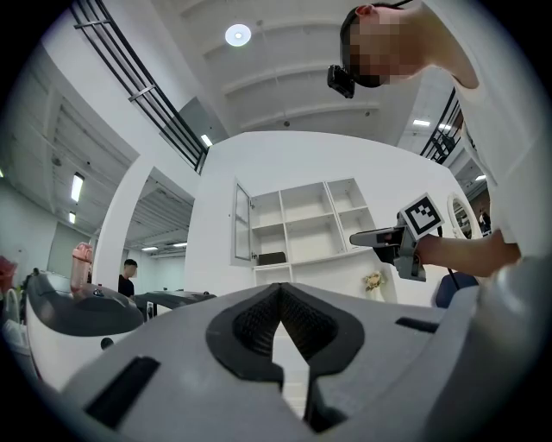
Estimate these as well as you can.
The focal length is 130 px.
How far away from the viewer does the spot at <241, 225> sit? Reply in plain English. Answer: About 0.92 m from the camera.
Now determine: the spot at pixel <305, 263> or the spot at pixel <225, 277>, which is farther from the camera? Reply in plain English. Answer: The spot at pixel <225, 277> is more distant.
quick check: the spot at pixel <277, 195> or the spot at pixel <229, 174> closer to cam? Reply in plain English. Answer: Looks like the spot at pixel <277, 195>.
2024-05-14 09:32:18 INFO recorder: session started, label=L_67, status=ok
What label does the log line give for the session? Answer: The label given is L_67.
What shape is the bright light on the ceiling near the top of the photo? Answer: Round
Distance of the spot at pixel <379, 209> from the lens? Reply in plain English. Answer: Approximately 1.12 m.
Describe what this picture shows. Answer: A fisheye view over a gripper's black jaws shows a person wearing a head-mounted camera and holding a similar device, in a bright white room with an open shelf cabinet on the wall.
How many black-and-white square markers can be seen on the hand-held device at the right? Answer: There is one black-and-white square marker on it.
